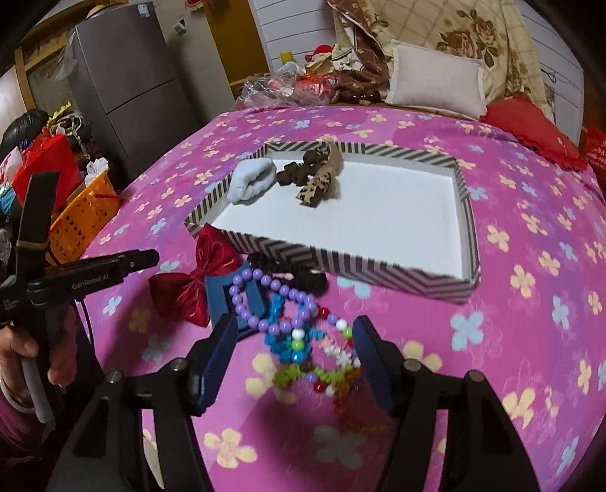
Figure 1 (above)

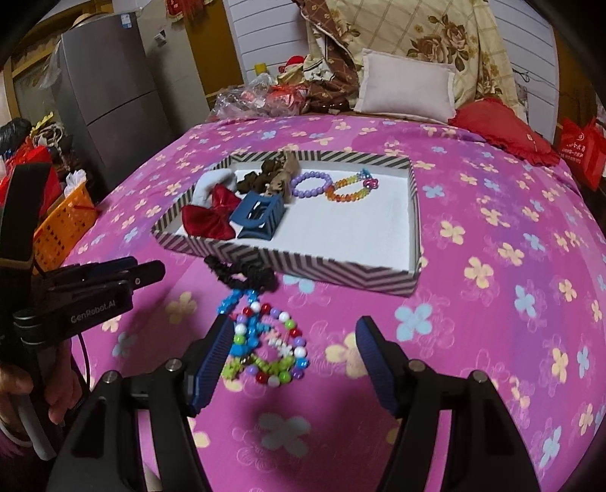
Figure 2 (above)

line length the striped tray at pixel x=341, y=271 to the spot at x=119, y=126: 146.8 cm
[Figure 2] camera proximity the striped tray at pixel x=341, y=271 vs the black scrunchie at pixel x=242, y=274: The striped tray
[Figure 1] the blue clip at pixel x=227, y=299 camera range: 20.3 cm
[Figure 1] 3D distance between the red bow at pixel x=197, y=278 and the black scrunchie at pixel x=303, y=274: 11.0 cm
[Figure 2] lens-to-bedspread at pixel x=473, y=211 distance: 25.0 cm
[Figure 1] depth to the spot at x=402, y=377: 6.9 cm
